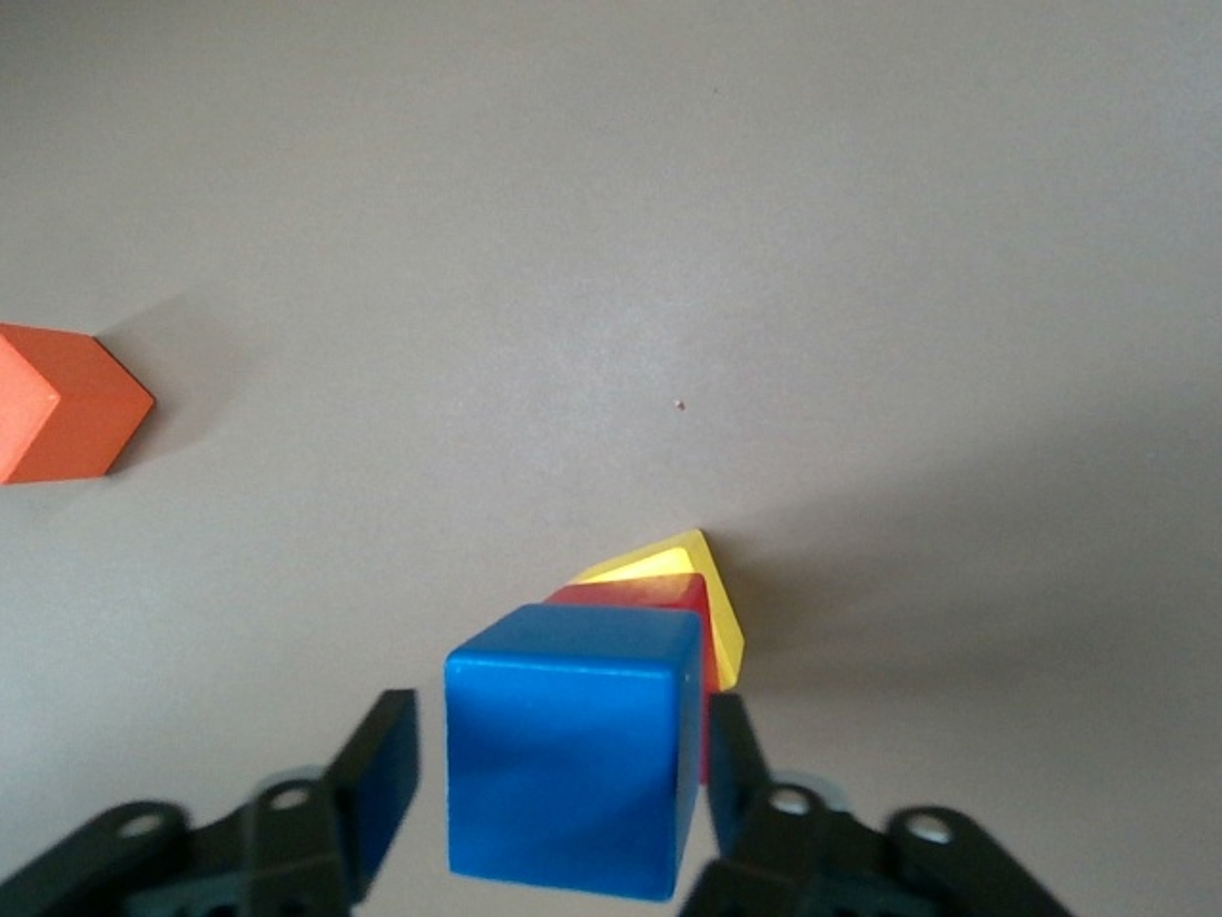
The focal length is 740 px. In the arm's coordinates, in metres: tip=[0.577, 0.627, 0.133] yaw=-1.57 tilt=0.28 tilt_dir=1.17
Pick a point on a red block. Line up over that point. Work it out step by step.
Red block: at (648, 597)
Spot straight below the gripper: (567, 730)
Error right in the image ≈ 0.007 m
Error up in the image ≈ 0.020 m
Image right, in the arm's axes = (cos(yaw), sin(yaw)) = (cos(-1.57), sin(-1.57)) = (0.001, -1.000)
Image up, in the arm's axes = (-sin(yaw), cos(yaw)) = (1.000, 0.001)
Move = error right * image right + error up * image up = 0.007 * (0.001, -1.000) + 0.020 * (1.000, 0.001) = (0.020, -0.007) m
New position = tip + move = (0.577, 0.627) + (0.020, -0.007) = (0.597, 0.620) m
Distance to move = sqrt(0.020^2 + (-0.007)^2) = 0.021 m
Already lined up (within 0.02 m)? 0.021 >= 0.02, so no
